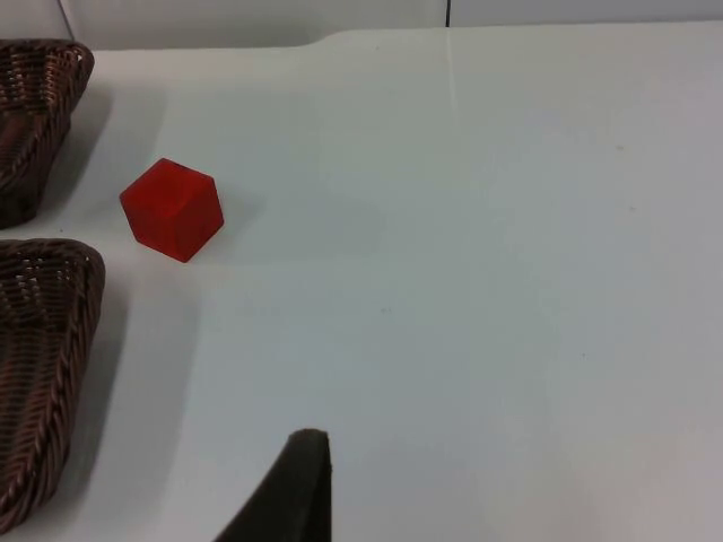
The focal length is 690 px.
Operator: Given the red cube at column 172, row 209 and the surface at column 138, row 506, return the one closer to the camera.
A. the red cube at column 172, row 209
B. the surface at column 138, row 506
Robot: B.
